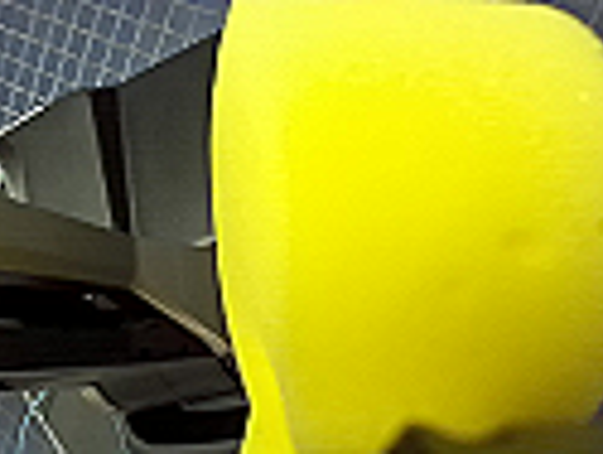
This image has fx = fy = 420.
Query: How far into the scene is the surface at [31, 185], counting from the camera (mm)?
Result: approx. 504 mm
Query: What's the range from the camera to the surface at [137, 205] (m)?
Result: approx. 0.486 m
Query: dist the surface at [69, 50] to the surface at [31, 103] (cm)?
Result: approx. 14.4 cm
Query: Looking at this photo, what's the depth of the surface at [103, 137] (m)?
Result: approx. 0.484 m
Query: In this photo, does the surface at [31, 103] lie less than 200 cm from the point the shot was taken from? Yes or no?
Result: yes
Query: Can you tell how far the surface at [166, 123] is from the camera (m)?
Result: approx. 0.490 m
